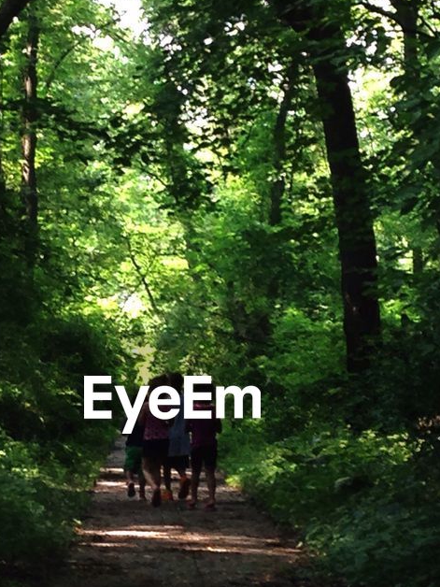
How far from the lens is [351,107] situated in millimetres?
18759

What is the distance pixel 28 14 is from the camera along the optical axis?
66.2ft

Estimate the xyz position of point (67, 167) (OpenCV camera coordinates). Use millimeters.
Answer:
(-3791, -3116, 34538)

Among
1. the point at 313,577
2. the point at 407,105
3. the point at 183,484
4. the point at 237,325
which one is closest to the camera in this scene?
the point at 407,105

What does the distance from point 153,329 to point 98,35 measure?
11596mm

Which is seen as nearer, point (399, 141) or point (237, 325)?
point (399, 141)

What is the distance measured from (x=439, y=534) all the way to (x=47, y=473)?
10669 millimetres

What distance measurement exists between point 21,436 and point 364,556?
12498mm

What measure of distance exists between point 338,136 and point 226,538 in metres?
5.59

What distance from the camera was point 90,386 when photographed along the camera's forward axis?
108ft

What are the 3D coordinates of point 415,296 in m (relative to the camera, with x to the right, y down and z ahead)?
(1.62, 0.03, 11.56)

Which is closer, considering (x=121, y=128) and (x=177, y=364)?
(x=121, y=128)

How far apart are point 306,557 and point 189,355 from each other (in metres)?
26.0

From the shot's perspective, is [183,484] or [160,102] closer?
[160,102]

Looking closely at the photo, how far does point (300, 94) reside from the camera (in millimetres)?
18083

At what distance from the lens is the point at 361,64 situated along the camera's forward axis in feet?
44.5

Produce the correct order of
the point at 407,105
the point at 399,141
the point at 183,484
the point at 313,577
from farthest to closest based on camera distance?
the point at 183,484
the point at 313,577
the point at 399,141
the point at 407,105

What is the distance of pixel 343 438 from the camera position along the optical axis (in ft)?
66.7

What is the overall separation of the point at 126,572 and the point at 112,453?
90.5 ft

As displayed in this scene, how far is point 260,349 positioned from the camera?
35.5 metres

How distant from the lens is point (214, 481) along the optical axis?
1998cm

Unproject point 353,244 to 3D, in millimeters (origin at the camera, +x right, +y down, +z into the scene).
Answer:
(1759, -640, 18355)

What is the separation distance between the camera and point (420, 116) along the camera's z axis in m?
8.04
